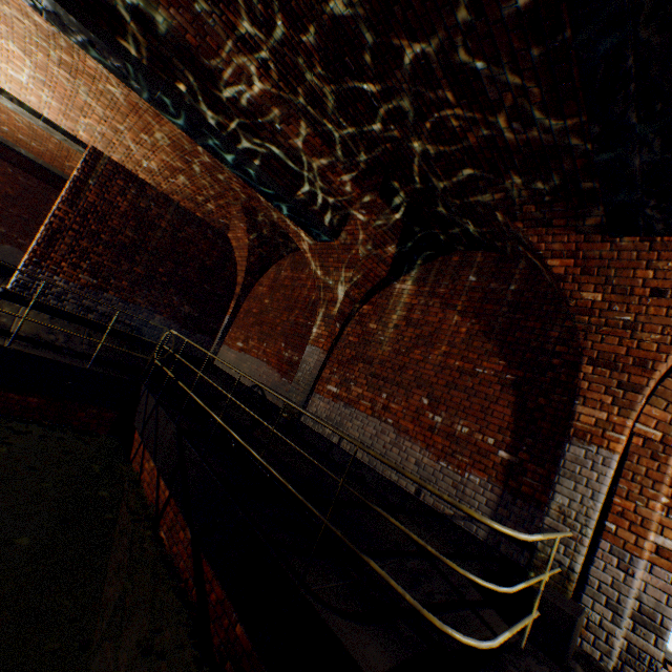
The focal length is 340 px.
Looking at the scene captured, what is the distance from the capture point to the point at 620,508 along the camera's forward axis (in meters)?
3.42

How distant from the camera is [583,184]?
3279 millimetres

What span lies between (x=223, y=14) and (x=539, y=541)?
21.4 feet

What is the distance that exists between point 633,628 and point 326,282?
257 inches

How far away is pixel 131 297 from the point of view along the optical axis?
8.93 m

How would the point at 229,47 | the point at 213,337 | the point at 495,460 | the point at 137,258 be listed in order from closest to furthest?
1. the point at 229,47
2. the point at 495,460
3. the point at 137,258
4. the point at 213,337

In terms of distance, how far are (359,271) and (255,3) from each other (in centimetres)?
419

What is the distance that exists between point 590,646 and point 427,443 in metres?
2.53

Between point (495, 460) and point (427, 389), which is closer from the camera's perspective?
point (495, 460)

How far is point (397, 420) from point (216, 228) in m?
7.87

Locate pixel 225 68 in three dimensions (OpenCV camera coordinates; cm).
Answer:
(-133, -322, 405)

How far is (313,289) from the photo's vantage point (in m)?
8.54

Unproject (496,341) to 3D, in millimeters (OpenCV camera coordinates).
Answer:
(2379, 86, 4992)

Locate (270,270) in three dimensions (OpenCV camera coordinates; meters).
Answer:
(-2.03, -2.03, 10.41)

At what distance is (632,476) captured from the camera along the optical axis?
3449 millimetres

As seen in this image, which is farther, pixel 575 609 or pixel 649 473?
pixel 649 473

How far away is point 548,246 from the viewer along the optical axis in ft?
13.1

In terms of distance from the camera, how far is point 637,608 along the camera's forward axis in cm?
320

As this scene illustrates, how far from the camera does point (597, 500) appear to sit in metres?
3.48

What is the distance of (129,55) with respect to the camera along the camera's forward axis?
163 inches

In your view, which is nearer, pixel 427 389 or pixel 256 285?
pixel 427 389

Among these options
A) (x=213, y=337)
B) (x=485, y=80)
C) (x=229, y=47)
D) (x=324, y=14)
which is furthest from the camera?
(x=213, y=337)

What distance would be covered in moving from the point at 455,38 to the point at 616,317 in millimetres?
3213
